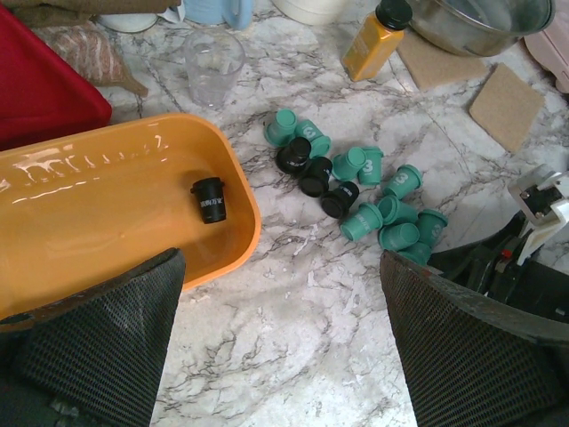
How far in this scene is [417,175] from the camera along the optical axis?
0.429 m

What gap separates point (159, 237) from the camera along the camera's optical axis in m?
0.354

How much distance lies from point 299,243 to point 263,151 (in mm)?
119

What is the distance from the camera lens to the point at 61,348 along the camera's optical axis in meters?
0.068

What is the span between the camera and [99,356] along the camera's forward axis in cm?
8.2

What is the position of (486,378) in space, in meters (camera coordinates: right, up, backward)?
(0.043, -0.035, -0.073)

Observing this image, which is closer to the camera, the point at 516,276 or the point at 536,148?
the point at 516,276

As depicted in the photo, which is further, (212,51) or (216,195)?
(212,51)

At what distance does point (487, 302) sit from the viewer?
0.300 feet

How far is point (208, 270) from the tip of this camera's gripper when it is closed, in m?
0.204

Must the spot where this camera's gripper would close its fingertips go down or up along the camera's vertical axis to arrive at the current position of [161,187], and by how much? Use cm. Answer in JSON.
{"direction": "up", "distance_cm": 4.7}

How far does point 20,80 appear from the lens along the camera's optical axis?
1.049ft

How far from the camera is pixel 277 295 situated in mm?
371

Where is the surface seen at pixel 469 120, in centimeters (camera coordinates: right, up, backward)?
(28.8, 14.6, -53.5)

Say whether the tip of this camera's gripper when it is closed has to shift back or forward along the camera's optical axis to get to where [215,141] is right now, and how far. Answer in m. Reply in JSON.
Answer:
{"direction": "forward", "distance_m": 0.196}

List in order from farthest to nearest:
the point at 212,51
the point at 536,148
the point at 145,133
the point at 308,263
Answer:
the point at 536,148 > the point at 212,51 > the point at 308,263 > the point at 145,133

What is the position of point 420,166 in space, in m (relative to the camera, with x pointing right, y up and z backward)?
(0.189, 0.066, -0.480)

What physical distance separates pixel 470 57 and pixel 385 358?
19.59 inches

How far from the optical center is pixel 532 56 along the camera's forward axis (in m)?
0.626

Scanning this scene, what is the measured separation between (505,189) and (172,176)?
1.533 ft

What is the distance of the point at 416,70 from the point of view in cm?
53.1

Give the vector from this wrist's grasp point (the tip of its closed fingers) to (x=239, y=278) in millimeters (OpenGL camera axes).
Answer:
(-41, -49, -216)

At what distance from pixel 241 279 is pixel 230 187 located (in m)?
0.097

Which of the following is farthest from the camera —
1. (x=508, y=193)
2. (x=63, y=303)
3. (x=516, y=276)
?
(x=508, y=193)

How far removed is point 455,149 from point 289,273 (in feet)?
1.046

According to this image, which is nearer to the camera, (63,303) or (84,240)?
(63,303)
